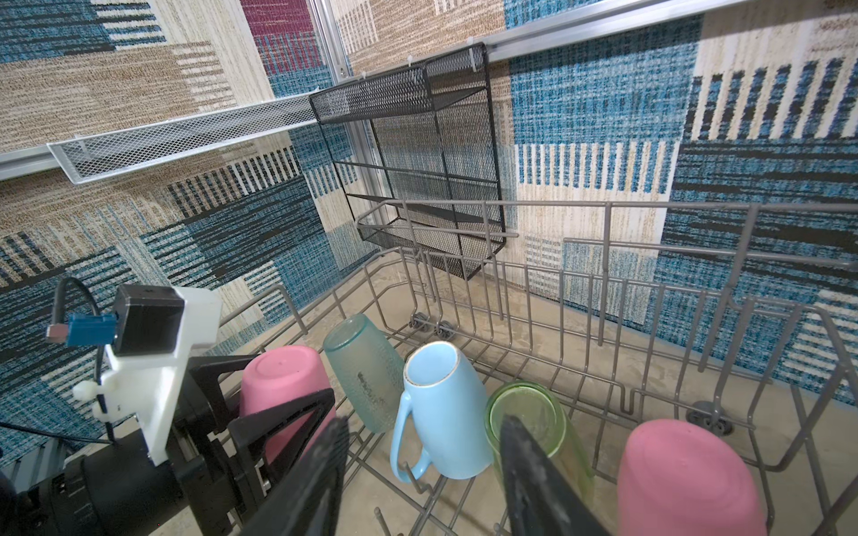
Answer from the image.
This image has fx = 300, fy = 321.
[request] To make the pink cup @ (686, 490) as far from the camera as the light-blue mug @ (445, 399), which way would the pink cup @ (686, 490) need to move, away from the camera or toward the camera?
(a) toward the camera
(b) away from the camera
[reply] (b)
[request] Listing them right to left as the camera sees them, which should I name first, the pink cup @ (686, 490) or the light-blue mug @ (445, 399)?
(a) the light-blue mug
(b) the pink cup
[reply] (b)
[request] If a sideways scanning beam hits the light-blue mug @ (445, 399) after the pink cup @ (686, 490), is it travelling toward the left or right?
(a) left
(b) right
[reply] (a)
